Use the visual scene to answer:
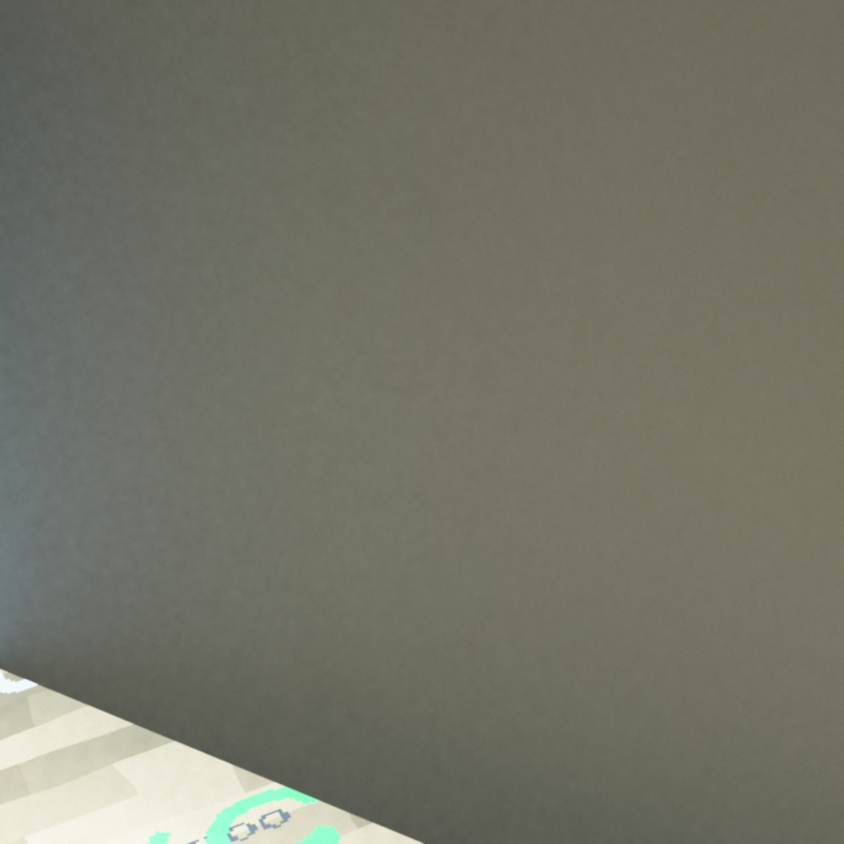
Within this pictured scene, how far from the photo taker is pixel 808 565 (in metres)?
0.322

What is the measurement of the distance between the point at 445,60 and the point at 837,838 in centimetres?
11.6

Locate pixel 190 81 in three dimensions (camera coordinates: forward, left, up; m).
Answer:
(0.367, 0.033, 0.049)

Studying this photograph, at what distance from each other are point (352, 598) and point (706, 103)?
0.124 metres

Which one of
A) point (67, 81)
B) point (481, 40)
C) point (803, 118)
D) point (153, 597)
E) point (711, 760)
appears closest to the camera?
point (803, 118)

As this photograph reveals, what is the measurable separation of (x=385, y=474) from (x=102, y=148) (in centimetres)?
6.7

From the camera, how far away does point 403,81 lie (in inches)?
13.18

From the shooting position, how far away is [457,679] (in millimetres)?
386

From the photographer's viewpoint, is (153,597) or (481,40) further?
(153,597)

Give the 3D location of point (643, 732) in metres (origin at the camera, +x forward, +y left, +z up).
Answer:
(0.360, -0.031, -0.044)

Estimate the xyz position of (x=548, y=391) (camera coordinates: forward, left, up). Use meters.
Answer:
(0.342, -0.017, 0.004)

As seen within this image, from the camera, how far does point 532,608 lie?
0.365 meters

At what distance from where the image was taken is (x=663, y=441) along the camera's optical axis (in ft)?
1.084

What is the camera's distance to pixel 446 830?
1.332 ft

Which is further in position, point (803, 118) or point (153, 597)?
point (153, 597)

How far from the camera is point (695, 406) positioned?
32.4 cm

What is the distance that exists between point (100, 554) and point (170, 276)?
2.80 inches

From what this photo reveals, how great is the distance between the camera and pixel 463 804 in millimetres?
399

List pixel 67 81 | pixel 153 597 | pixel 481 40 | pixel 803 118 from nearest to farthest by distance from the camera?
pixel 803 118
pixel 481 40
pixel 67 81
pixel 153 597

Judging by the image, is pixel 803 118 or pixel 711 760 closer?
pixel 803 118

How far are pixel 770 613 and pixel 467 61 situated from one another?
0.082 meters

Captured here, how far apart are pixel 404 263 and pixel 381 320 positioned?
1.2 centimetres

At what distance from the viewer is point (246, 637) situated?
42.2 centimetres
